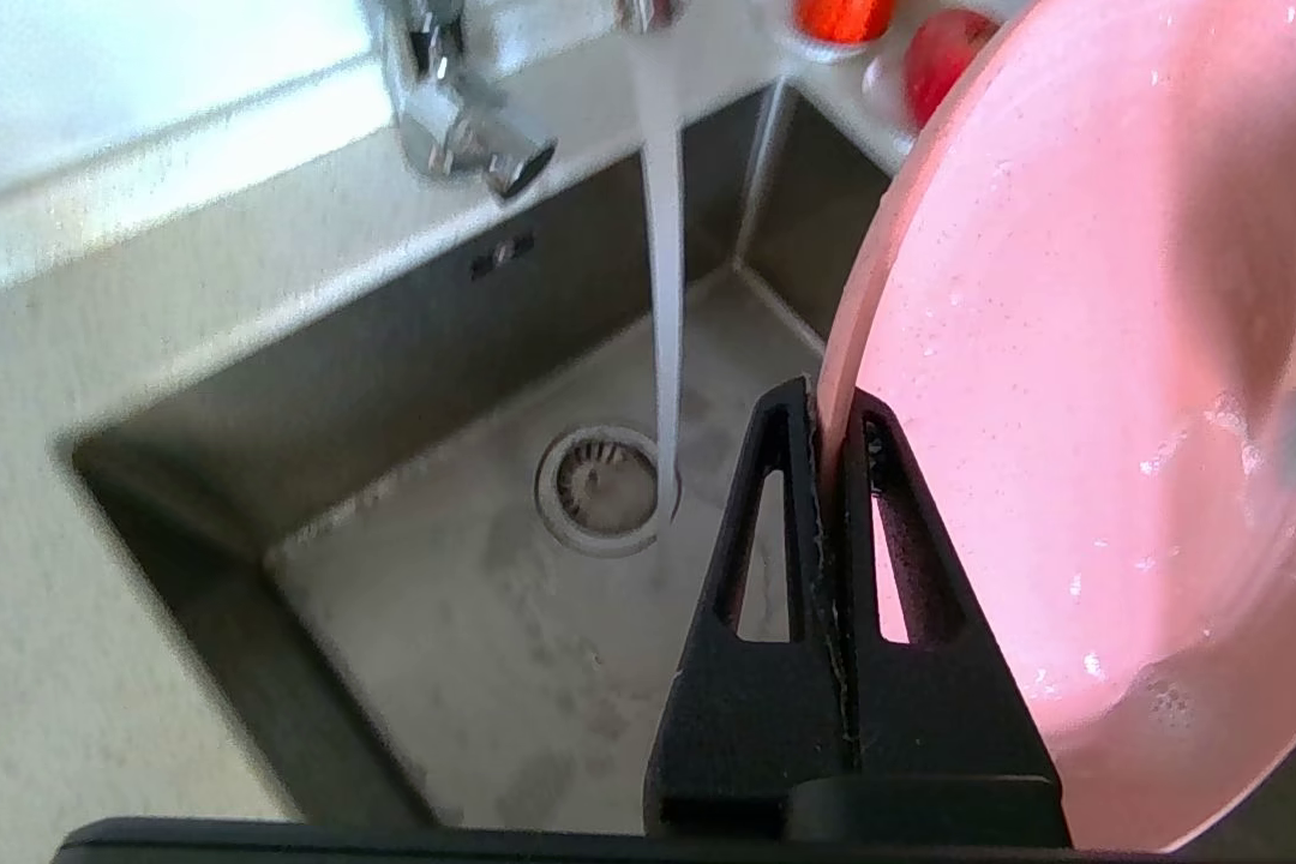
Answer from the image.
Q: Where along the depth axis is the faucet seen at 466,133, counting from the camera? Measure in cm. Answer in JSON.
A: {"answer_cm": 40.6}
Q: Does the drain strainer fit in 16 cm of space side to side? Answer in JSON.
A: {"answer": true}
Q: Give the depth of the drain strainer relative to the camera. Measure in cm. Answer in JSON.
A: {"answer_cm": 64.4}
